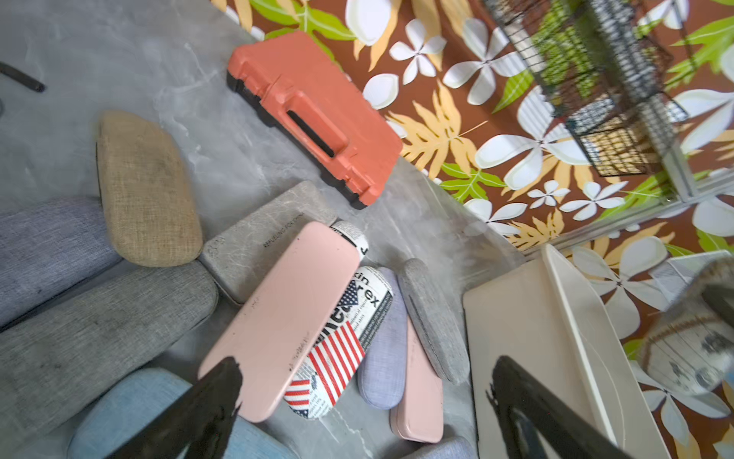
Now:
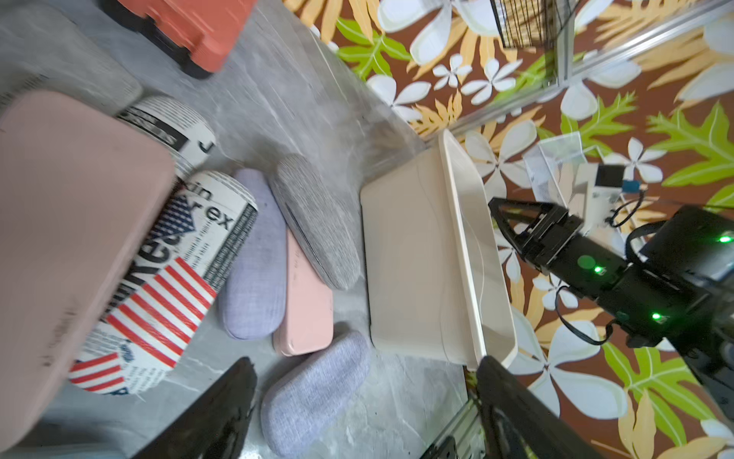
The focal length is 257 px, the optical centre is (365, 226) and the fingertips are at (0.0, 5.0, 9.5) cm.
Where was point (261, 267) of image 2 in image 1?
[389, 343]
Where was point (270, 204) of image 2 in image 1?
[397, 294]
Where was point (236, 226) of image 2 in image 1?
[380, 306]
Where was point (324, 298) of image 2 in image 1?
[435, 389]
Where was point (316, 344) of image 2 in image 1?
[428, 434]
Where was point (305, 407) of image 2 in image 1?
out of view
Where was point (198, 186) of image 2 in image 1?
[361, 275]
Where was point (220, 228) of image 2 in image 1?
[371, 306]
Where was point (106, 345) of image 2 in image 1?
[305, 373]
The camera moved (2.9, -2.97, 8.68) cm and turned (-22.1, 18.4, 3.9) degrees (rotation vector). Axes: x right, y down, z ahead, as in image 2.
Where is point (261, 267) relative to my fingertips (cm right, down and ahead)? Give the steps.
Same point in image 1: (389, 343)
Lens distortion: small
With the camera's turn undone = (389, 343) rotated by (22.1, -18.4, -3.9) degrees = (310, 238)
Shift in x = 310 - 261 = 49 px
Pixels from centre = 310 - 365 = -55 px
Depth = (focal length * move right - pixels from centre * move ahead) / shift = (257 * 2.9 - (-55) * 8.68) / 49 = (745.3 - (-477.4)) / 49 = 1222.7 / 49 = 25.0 cm
Right of the camera ~ -10.0 cm
Down from the camera ~ 3.7 cm
From the fingertips = (right, down, depth) - fingertips = (-10.0, 3.7, 25.0) - (0.0, 5.0, 9.5) = (-10.0, -1.3, 15.5) cm
Would closing now pinch that exact spot? no
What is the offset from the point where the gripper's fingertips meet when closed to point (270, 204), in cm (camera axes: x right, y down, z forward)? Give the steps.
Same point in image 1: (397, 294)
Lens distortion: small
With the camera's turn undone = (397, 294) rotated by (22.1, -18.4, -3.9) degrees = (314, 193)
Shift in x = 314 - 270 = 44 px
Pixels from centre = 314 - 365 = -51 px
Depth = (focal length * move right - pixels from centre * move ahead) / shift = (257 * 2.9 - (-51) * 8.68) / 44 = (745.3 - (-442.68)) / 44 = 1187.98 / 44 = 27.0 cm
Right of the camera = (x - centre x) * depth / focal length = (270 - 365) * 27.0 / 257 = -10.0 cm
Down from the camera = (y - centre y) * depth / focal length = (204 - 226) * 27.0 / 257 = -2.3 cm
From the fingertips = (right, down, depth) - fingertips = (-10.0, -2.3, 27.0) - (0.0, 5.0, 9.5) = (-10.0, -7.3, 17.5) cm
Would closing now pinch that exact spot? no
